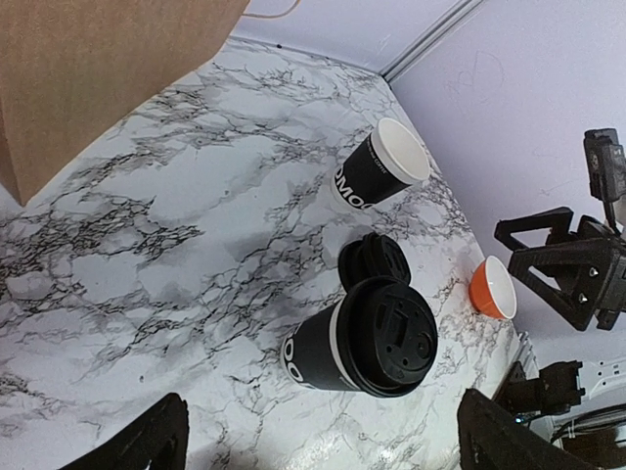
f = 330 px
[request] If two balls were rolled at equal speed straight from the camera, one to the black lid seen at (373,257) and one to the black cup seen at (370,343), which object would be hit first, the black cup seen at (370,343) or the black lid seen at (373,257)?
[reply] the black cup
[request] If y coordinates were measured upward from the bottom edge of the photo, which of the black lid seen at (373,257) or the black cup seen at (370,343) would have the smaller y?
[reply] the black cup
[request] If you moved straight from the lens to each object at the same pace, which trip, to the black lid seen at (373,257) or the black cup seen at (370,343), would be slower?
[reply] the black lid
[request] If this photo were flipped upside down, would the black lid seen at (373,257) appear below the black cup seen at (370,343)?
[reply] yes
